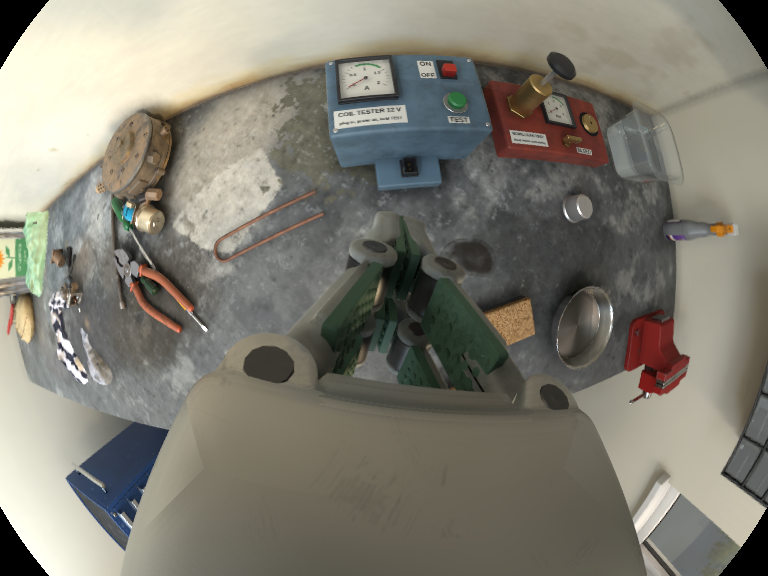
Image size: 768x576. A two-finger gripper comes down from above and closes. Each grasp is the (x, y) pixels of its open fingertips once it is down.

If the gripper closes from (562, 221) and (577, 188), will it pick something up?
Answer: Yes

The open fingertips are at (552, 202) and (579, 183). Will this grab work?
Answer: No

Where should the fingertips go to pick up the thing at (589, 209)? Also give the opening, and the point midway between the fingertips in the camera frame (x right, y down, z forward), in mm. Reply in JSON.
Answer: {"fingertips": [[569, 190], [577, 226]], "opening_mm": 66, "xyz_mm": [334, -140, 371]}

